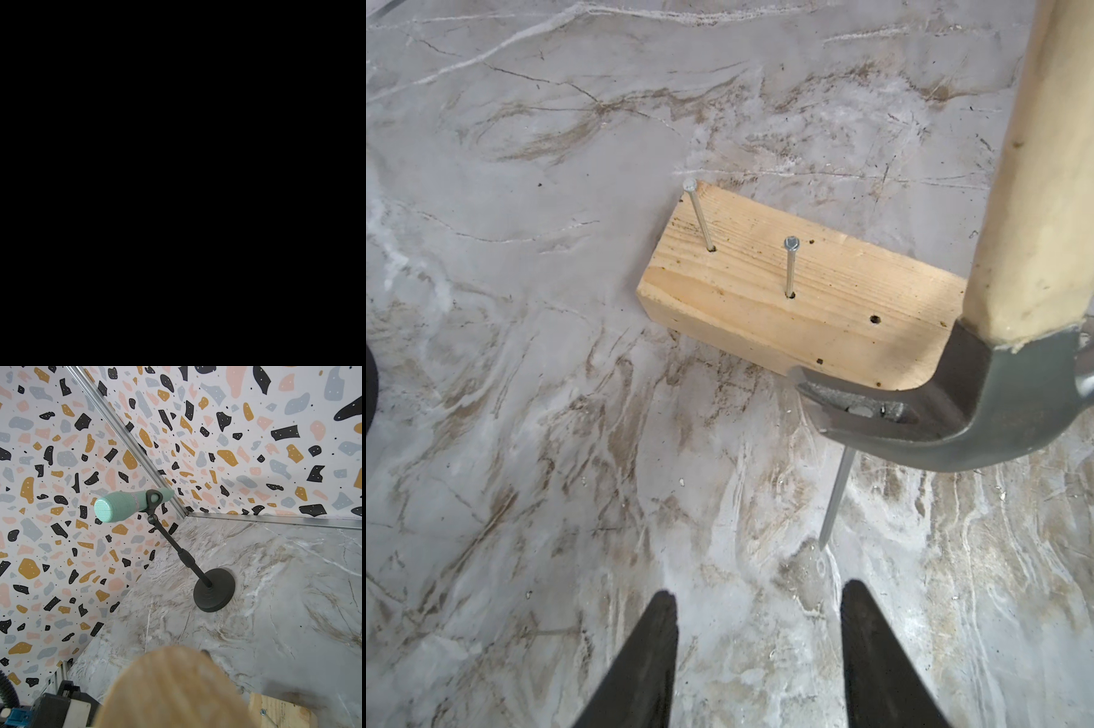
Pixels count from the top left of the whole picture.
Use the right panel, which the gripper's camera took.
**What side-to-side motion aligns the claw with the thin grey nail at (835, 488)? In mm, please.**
Right 53 millimetres.

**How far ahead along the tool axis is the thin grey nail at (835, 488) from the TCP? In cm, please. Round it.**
12 centimetres.

